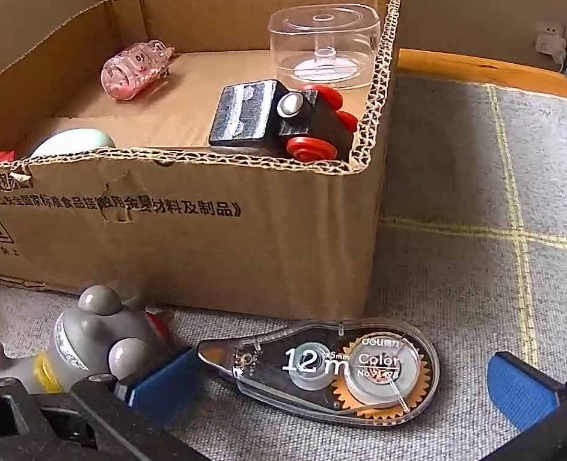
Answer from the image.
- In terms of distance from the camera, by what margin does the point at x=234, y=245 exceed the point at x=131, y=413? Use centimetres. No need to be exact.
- 6cm
